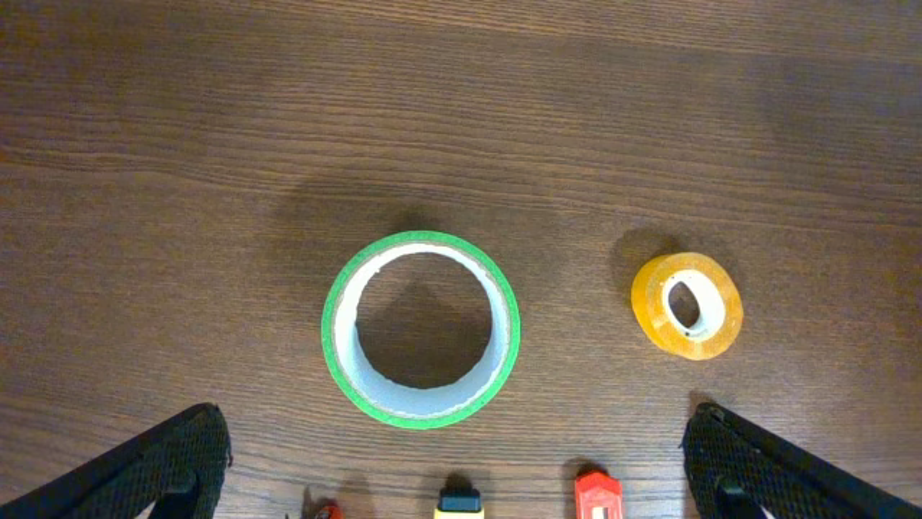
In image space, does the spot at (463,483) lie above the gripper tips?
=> nope
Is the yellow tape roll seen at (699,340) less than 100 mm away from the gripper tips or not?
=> nope
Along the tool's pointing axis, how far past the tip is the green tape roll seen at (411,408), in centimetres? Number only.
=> 9.4
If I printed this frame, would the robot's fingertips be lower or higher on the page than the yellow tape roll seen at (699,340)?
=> lower
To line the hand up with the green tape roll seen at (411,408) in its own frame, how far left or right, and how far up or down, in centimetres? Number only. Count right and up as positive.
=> [-2.3, -8.4]
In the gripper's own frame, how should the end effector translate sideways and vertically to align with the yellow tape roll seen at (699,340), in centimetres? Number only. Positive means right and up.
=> [12.8, -7.6]
